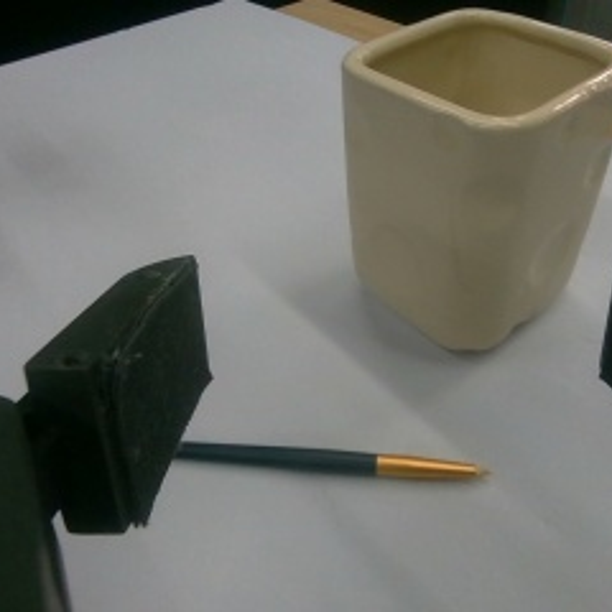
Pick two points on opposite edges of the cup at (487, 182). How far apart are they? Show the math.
Physical size ~ 9.9 cm
Endpoints: (344, 144), (592, 211)
Apparent size = sqrt((592 - 344)**2 + (211 - 144)**2) = 257 px
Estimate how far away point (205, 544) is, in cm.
18.2
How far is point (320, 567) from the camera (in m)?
0.176
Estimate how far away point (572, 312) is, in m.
0.253
